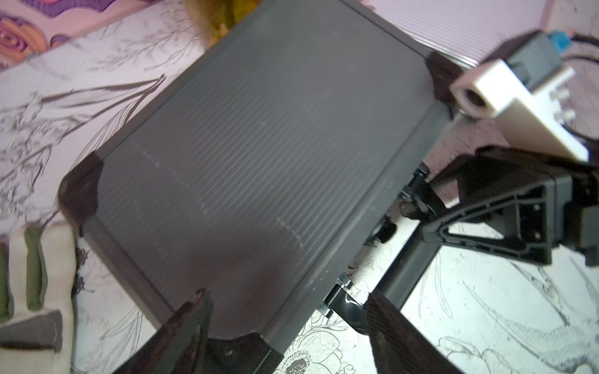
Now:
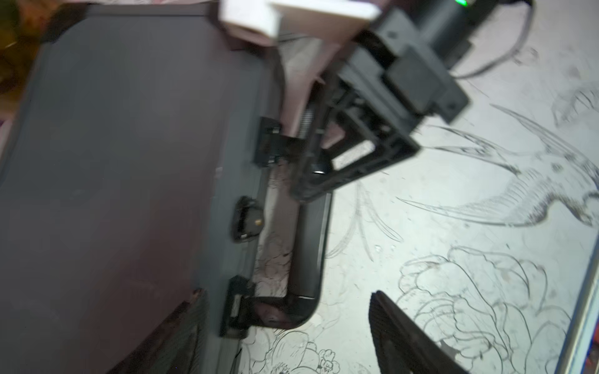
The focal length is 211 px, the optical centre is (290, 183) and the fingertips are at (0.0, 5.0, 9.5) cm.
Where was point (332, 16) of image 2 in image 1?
[552, 138]
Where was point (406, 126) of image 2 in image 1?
[552, 244]
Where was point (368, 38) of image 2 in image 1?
[582, 174]
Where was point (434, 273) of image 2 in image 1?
[464, 359]
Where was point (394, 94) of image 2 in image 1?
[564, 221]
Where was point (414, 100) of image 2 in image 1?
[584, 237]
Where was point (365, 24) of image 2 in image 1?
[571, 158]
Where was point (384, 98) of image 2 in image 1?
[556, 219]
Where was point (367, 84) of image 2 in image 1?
[554, 202]
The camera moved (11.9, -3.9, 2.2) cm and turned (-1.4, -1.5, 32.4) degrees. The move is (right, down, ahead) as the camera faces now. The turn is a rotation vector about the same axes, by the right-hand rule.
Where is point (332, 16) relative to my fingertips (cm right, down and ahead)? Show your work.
Same point in image 1: (552, 138)
Lens distortion: small
With the camera's turn undone = (552, 138) rotated by (1.4, 1.5, -32.4) degrees = (500, -10)
Shift in x = 500 - 332 = 168 px
Pixels from centre = 500 - 290 = 210 px
Depth = (focal length · move right - pixels from centre · move ahead) / shift = (211 · 11.9 - 210 · 2.2) / 168 = (2510.9 - 462) / 168 = 2048.9 / 168 = 12.2 cm
Right of the camera ≈ 2.5 cm
Down from the camera ≈ -9.1 cm
Offset = (right, down, depth) - fingertips = (2.5, -9.1, 12.2) - (0.0, 5.0, 9.5) = (2.5, -14.1, 2.7) cm
Between the fingers? no
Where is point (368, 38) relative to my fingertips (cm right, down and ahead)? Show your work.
Same point in image 1: (582, 174)
Lens distortion: small
With the camera's turn undone = (582, 174) rotated by (1.4, 1.5, -32.4) degrees = (547, 5)
Shift in x = 547 - 368 = 179 px
Pixels from centre = 547 - 290 = 257 px
Depth = (focal length · move right - pixels from centre · move ahead) / shift = (211 · 11.9 - 257 · 2.2) / 179 = (2510.9 - 565.4) / 179 = 1945.5 / 179 = 10.9 cm
Right of the camera ≈ 4.0 cm
Down from the camera ≈ -7.1 cm
Offset = (right, down, depth) - fingertips = (4.0, -7.1, 10.9) - (0.0, 5.0, 9.5) = (4.0, -12.1, 1.4) cm
Between the fingers? no
